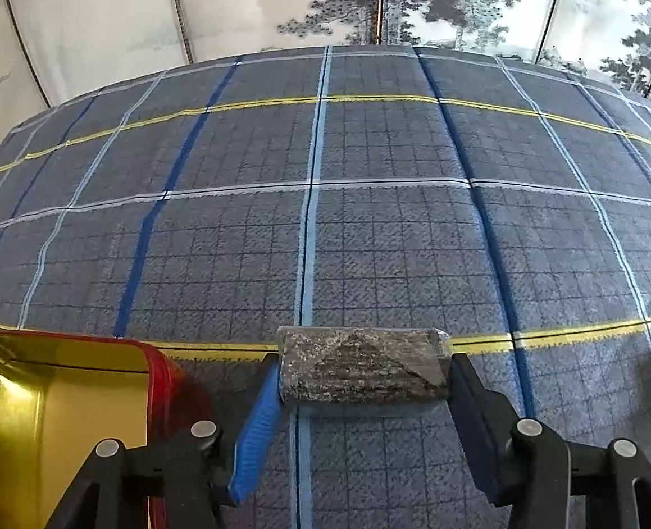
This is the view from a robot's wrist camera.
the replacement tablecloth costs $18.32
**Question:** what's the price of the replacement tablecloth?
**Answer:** $18.32

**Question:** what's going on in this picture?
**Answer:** a black gripper is around a small grey-brown block with a clear shiny covering, over a dark plaid cloth with blue, white and yellow stripes, with a gold-lined red container at the lower left.

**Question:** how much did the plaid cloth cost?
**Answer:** i can't tell what the cloth cost from a photo.

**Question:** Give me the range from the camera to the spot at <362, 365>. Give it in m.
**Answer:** 0.109 meters

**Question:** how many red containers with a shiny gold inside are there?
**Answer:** there's one, at the lower left.

